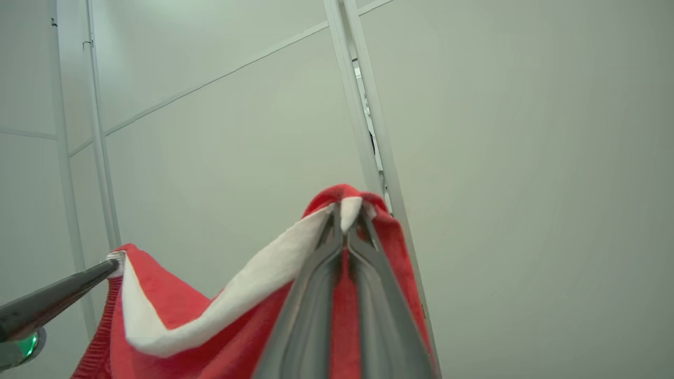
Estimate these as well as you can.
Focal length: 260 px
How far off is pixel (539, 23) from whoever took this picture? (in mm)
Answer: 519 millimetres.
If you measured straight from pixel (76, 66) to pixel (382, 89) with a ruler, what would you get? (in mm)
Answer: 1223 millimetres.
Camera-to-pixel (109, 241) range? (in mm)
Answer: 913 millimetres.
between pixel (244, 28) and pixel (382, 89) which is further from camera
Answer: Pixel (244, 28).
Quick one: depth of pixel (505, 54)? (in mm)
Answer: 547 millimetres.
